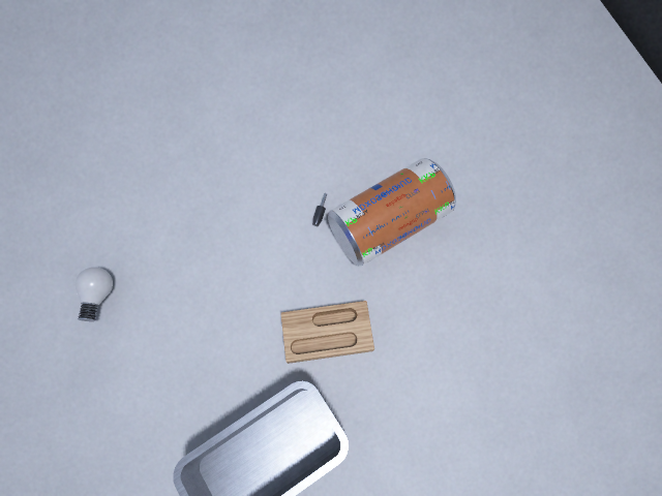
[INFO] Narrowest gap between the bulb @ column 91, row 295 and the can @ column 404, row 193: 24cm
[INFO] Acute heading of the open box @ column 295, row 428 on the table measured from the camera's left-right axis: 33 degrees
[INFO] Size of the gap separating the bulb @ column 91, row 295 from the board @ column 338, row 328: 18cm
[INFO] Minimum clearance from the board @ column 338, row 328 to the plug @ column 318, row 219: 9cm
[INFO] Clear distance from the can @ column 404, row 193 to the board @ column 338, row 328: 4cm
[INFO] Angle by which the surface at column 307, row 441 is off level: 0 degrees
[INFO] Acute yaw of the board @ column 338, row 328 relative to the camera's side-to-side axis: 8 degrees
